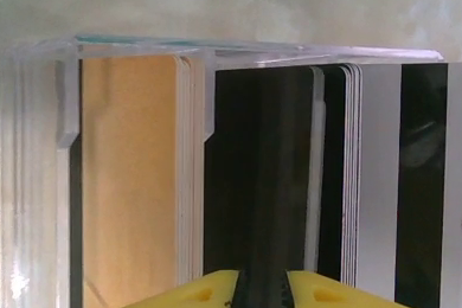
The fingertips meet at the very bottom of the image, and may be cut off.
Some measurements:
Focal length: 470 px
how much further does the gripper need to advance to be level with the card holder located at column 294, row 156
Tell me briefly.
That'd be 0.027 metres.
you need to point at the card holder located at column 294, row 156 - up or down in your camera picture? Tell me briefly.
The gripper should go up.
